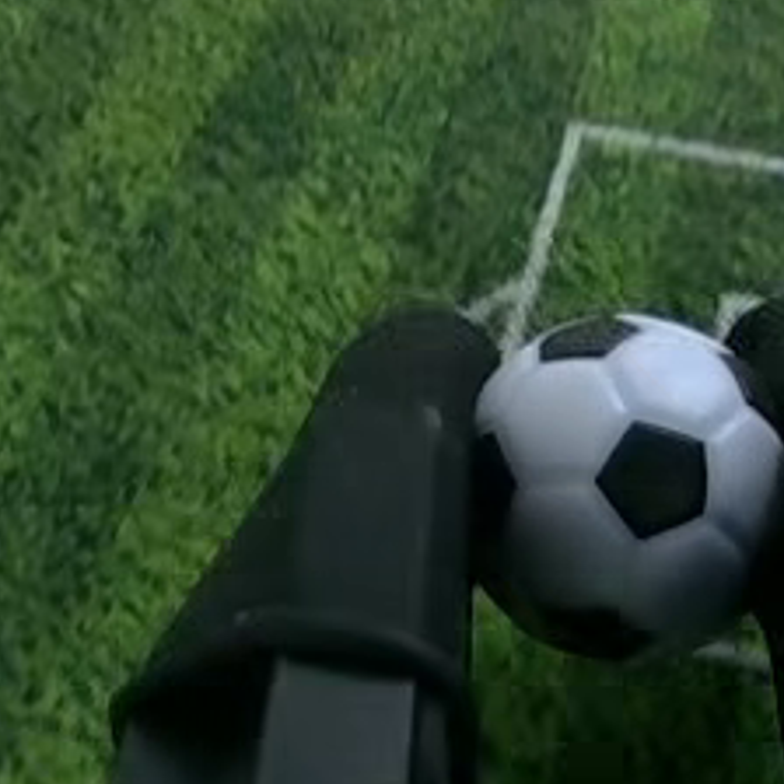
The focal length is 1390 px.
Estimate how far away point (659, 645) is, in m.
0.086
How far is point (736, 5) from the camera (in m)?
0.153
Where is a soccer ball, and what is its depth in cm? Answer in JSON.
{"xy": [628, 474], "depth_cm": 8.2}
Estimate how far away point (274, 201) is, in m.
0.133
